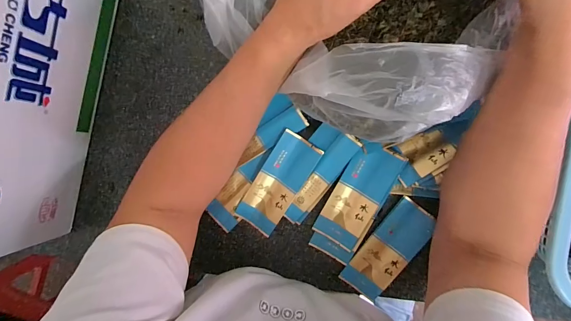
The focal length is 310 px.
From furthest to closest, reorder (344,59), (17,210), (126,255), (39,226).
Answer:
(39,226)
(17,210)
(126,255)
(344,59)

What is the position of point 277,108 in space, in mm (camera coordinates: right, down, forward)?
(-10, -62, 365)

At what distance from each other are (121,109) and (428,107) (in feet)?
1.259

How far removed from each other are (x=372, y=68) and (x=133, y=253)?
24.9 cm

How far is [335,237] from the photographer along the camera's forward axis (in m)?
0.380

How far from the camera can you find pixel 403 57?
0.695 feet

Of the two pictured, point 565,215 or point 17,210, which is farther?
point 17,210

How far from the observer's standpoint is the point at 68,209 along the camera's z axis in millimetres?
411

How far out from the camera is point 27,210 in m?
0.350

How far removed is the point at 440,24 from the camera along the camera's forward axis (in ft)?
0.884

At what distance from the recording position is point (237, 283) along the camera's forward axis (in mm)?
318

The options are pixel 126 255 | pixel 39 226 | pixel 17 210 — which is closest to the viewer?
pixel 126 255

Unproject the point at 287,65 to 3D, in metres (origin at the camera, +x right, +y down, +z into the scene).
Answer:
(0.002, -0.083, 0.267)

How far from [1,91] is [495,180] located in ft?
1.513

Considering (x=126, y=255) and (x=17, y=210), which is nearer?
(x=126, y=255)

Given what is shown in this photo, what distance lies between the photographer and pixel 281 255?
397 mm

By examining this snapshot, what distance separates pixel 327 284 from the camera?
39.0cm

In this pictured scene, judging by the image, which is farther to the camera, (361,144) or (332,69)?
(361,144)

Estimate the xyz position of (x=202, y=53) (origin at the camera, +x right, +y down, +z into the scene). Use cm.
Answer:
(-10.8, -14.0, 39.9)

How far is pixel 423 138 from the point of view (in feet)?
1.177

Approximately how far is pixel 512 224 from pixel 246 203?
0.277 metres

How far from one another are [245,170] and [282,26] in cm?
19.8

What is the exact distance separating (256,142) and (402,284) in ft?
0.840
